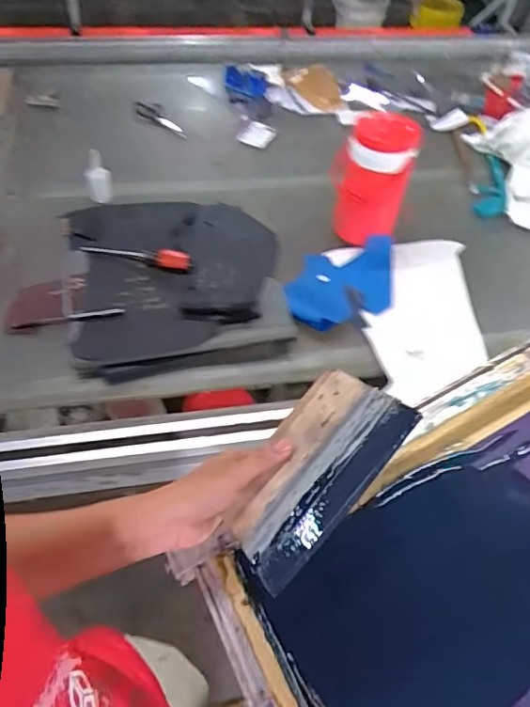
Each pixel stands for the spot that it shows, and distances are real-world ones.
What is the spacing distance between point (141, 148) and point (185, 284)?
1.620 feet

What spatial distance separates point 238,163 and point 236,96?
0.266m

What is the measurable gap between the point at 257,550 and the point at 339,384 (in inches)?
6.50

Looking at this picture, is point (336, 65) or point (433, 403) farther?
point (336, 65)

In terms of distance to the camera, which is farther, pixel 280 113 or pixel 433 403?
pixel 280 113

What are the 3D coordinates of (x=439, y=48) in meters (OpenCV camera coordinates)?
(0.545, -0.954, 1.683)

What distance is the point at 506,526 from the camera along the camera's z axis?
51.9 centimetres

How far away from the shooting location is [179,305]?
1.008 m

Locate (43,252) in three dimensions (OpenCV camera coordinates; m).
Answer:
(-0.429, -0.196, 1.043)

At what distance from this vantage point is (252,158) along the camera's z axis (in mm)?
1316

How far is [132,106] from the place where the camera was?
1343 mm

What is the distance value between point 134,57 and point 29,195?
0.551 m

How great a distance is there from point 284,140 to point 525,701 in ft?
4.100

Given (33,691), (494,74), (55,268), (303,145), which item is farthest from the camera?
(494,74)

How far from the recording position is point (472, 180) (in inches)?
51.96

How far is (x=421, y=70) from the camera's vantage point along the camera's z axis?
172.8 cm

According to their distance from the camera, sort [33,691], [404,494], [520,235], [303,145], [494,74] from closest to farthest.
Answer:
[33,691] → [404,494] → [520,235] → [303,145] → [494,74]

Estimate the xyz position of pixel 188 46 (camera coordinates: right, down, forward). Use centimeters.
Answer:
(-20.6, -82.6, 144.9)

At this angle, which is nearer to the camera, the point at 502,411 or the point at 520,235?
the point at 502,411

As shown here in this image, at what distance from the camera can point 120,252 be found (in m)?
1.051

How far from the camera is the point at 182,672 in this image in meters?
0.749

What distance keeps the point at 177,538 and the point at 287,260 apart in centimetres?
73.9

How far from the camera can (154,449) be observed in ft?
2.658
